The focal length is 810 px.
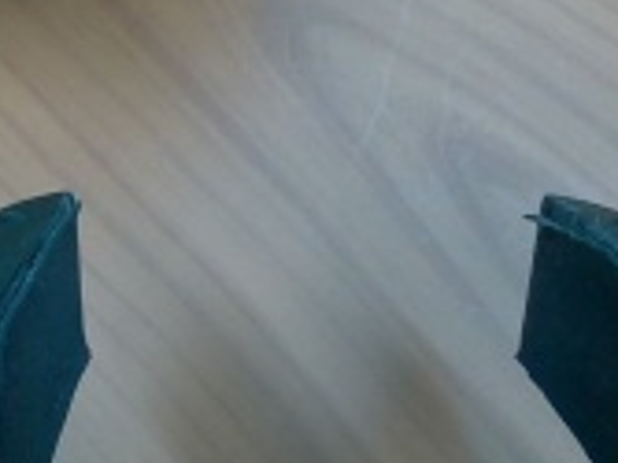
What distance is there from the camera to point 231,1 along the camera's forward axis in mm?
149

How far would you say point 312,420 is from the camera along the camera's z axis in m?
0.13

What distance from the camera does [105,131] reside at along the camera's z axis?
141 millimetres

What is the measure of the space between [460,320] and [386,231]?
0.02 metres

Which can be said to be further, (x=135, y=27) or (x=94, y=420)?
(x=135, y=27)

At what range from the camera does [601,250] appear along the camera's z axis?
0.289 ft

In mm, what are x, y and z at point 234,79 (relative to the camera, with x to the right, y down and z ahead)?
(-14, -27, 145)

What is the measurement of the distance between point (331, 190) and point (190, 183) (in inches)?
0.96

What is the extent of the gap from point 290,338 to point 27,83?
6.7 centimetres

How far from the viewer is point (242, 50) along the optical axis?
146 millimetres

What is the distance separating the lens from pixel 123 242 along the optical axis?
135mm

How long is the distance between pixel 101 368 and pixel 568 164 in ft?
0.28

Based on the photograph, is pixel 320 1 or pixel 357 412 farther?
pixel 320 1

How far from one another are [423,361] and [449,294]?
12mm

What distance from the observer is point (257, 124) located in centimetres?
14.2

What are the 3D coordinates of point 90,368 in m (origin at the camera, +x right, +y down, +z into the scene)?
(-0.036, 0.022, 0.129)

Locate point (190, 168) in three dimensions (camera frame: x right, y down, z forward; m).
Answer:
(-0.021, -0.011, 0.139)

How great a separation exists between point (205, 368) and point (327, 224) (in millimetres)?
32

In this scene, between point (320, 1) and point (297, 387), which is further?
point (320, 1)

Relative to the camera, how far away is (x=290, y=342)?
0.13 meters

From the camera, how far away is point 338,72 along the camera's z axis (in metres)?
0.15
